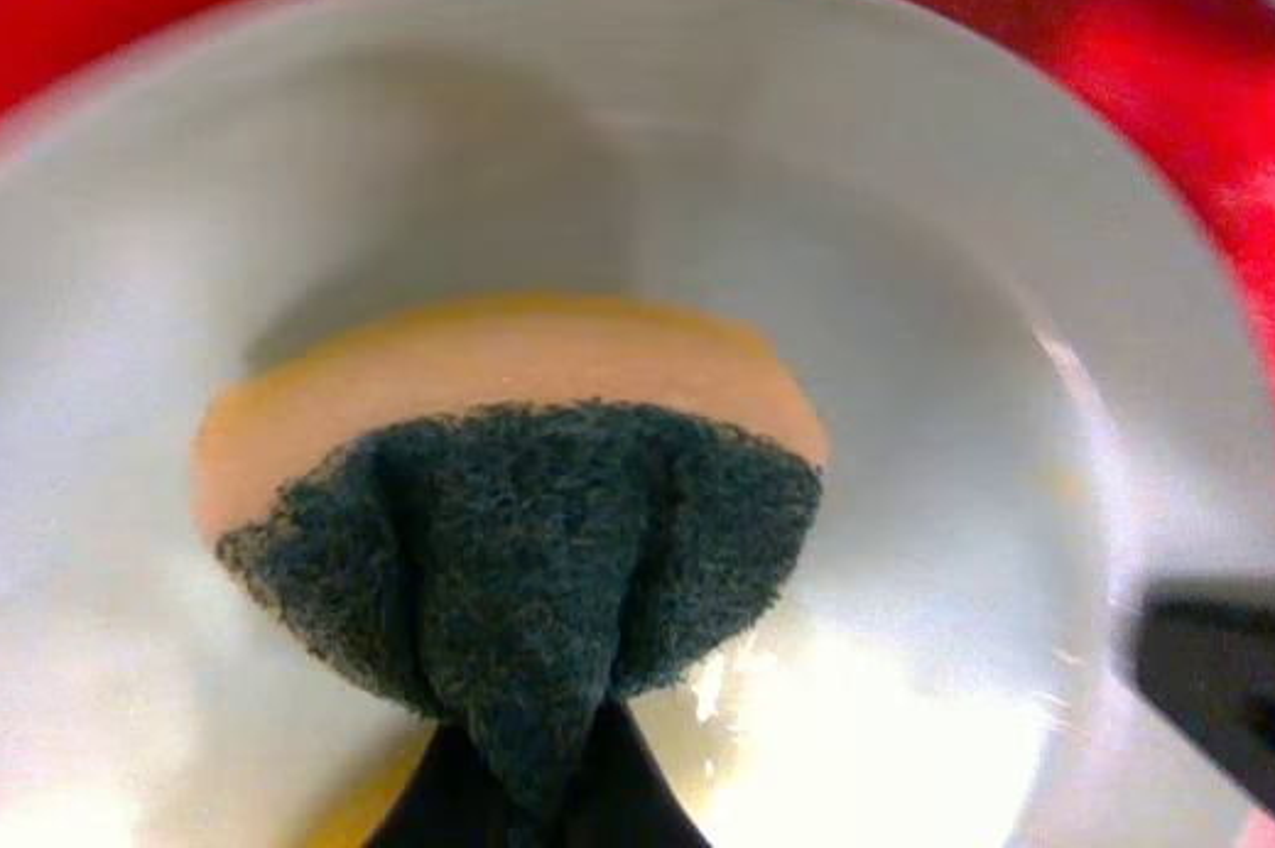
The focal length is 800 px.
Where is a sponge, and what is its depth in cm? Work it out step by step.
Location: (506, 491)
Edge pixels: (331, 664), (685, 314)
Apparent span = √((685 − 331)² + (664 − 314)²) = 498 px
True span ≈ 5.5 cm
Depth = focal length × true span ÷ apparent span = 800 × 5.5 ÷ 498 = 8.8 cm
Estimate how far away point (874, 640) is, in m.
0.109
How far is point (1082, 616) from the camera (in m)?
0.118
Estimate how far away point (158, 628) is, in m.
0.092
